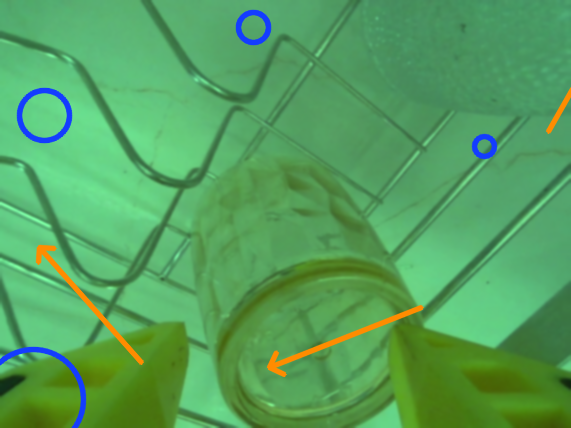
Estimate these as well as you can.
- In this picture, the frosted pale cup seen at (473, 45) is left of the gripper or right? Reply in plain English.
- From the hand's current position, the frosted pale cup seen at (473, 45) is to the right.
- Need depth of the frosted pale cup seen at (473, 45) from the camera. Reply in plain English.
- The depth of the frosted pale cup seen at (473, 45) is 8.4 cm.
